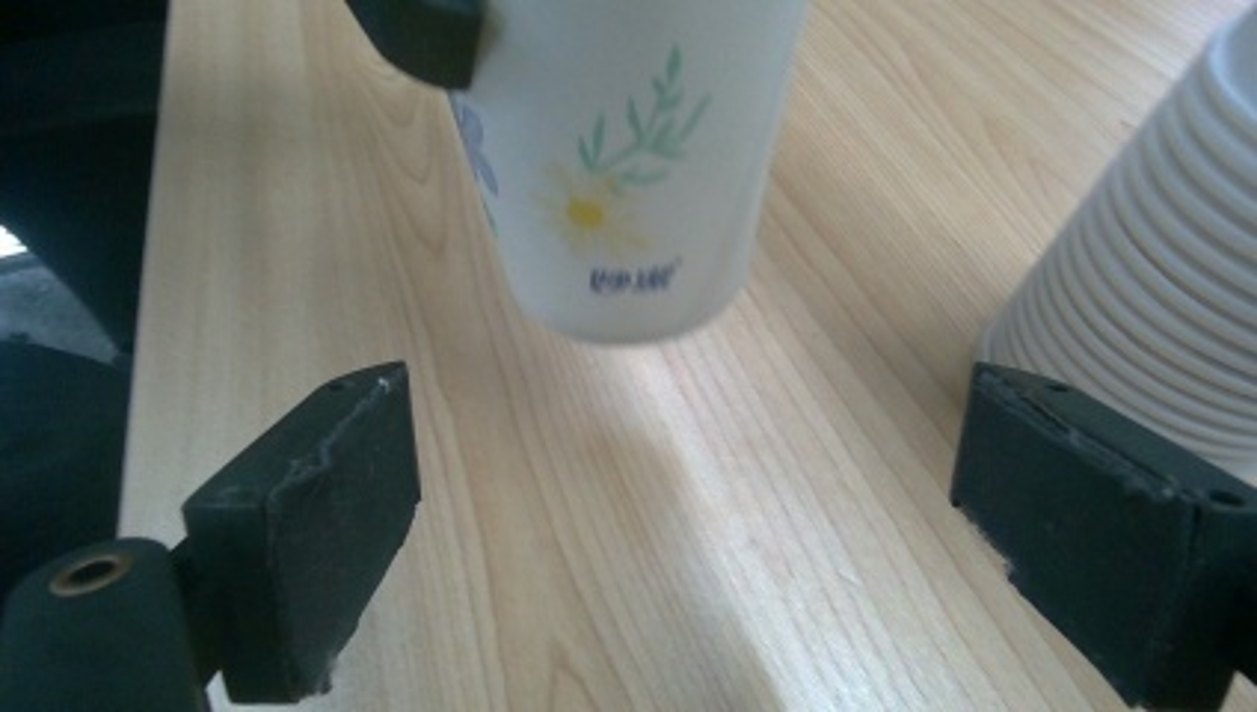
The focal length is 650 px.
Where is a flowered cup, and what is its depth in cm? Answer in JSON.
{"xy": [618, 111], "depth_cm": 8.8}
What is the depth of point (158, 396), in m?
0.194
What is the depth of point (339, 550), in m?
0.069
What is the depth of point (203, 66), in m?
0.299
